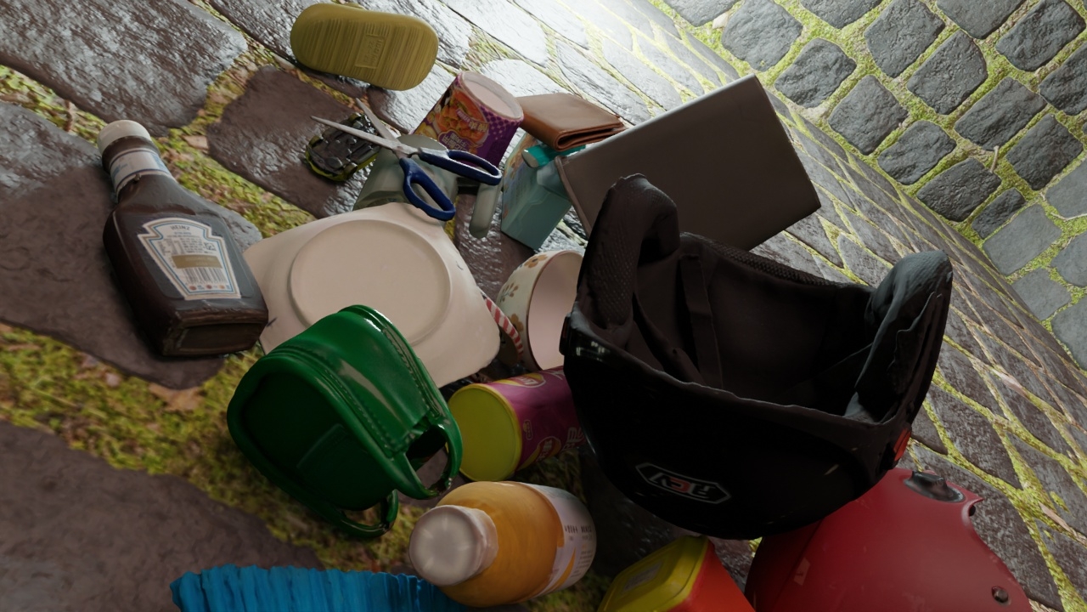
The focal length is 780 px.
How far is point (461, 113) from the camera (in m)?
0.818
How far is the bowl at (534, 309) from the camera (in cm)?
70.0
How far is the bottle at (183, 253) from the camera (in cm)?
52.9
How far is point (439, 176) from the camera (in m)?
0.655
